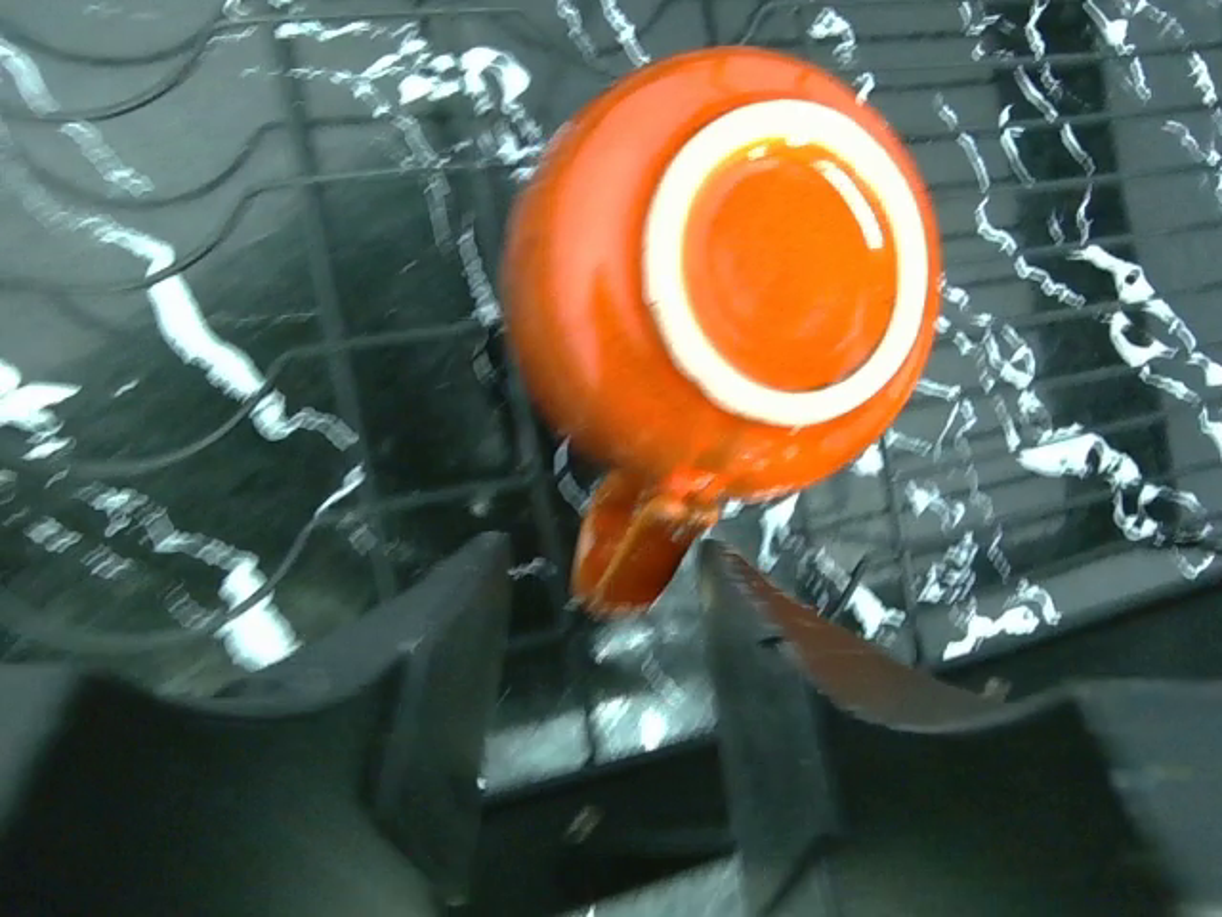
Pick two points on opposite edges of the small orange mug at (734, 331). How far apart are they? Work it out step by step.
Real span ≈ 7.7 cm
Edge pixels: (665, 60), (777, 495)
Span in the image = √((777 - 665)² + (495 - 60)²) = 449 px
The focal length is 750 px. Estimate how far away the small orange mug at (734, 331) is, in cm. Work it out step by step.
Distance from the camera = focal length × real span / span in the image = 750 × 7.7 / 449 = 12.9 cm
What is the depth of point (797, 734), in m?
0.076
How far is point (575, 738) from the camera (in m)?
0.194
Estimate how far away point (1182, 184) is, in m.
0.250
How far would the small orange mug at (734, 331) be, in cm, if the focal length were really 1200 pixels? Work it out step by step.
Distance from the camera = focal length × real span / span in the image = 1200 × 7.7 / 449 = 20.6 cm
